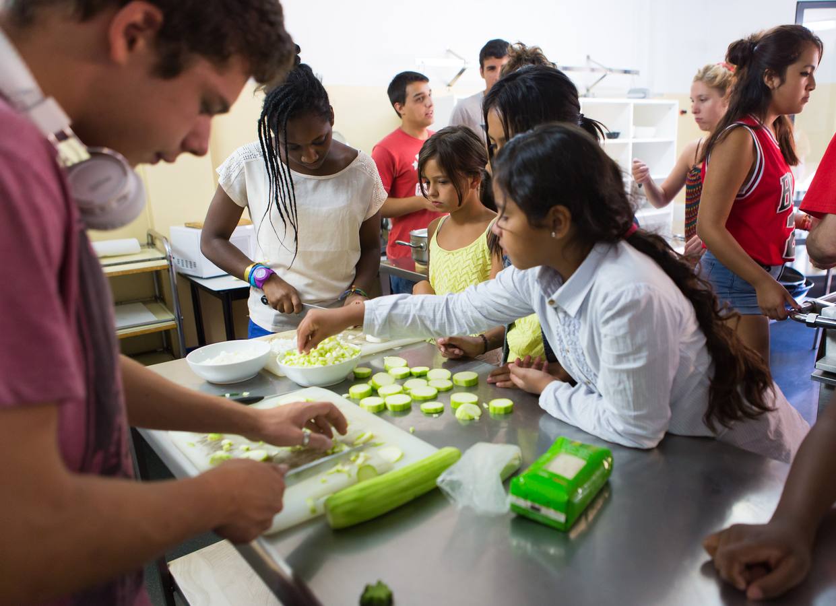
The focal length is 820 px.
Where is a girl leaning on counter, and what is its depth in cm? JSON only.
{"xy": [599, 312], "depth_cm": 148.0}
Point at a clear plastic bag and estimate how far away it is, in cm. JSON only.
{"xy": [481, 477], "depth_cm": 129.4}
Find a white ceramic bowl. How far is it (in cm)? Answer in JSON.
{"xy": [230, 367], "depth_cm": 182.4}
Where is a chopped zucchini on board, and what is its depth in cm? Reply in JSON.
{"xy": [387, 490], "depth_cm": 127.2}
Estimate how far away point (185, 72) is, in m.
0.941
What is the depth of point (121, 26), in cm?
88.5
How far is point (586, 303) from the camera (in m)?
1.530
